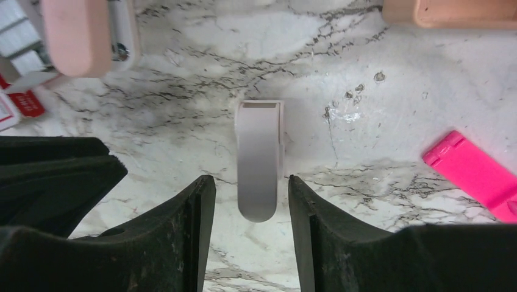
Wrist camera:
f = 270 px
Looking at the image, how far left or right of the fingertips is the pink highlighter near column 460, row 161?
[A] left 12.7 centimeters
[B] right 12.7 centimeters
[B] right 12.7 centimeters
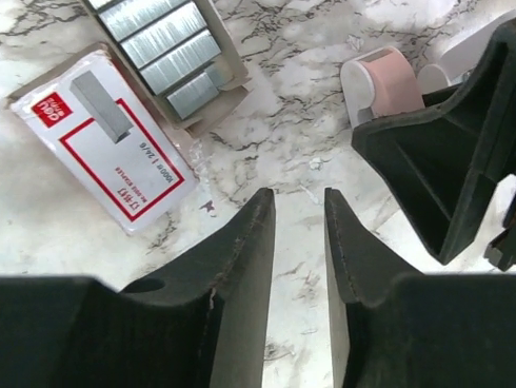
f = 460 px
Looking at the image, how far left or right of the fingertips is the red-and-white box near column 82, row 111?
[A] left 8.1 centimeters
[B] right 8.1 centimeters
[A] left 8.1 centimeters
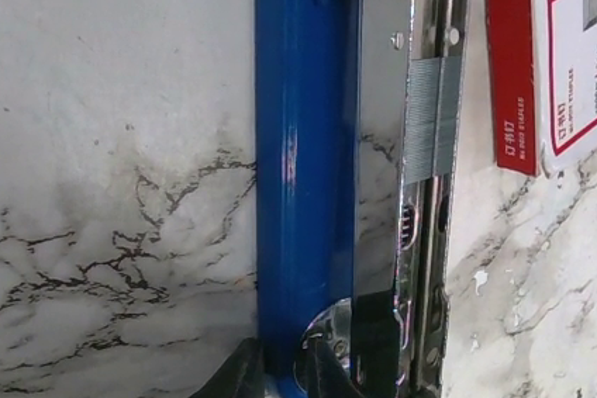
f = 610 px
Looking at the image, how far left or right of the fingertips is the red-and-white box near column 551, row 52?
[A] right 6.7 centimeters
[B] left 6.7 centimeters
[A] right 6.7 centimeters
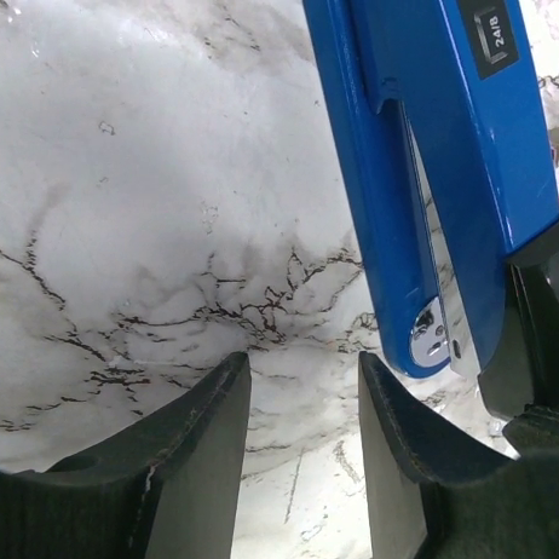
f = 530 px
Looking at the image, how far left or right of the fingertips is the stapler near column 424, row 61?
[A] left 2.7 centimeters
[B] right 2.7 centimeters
[B] right 2.7 centimeters
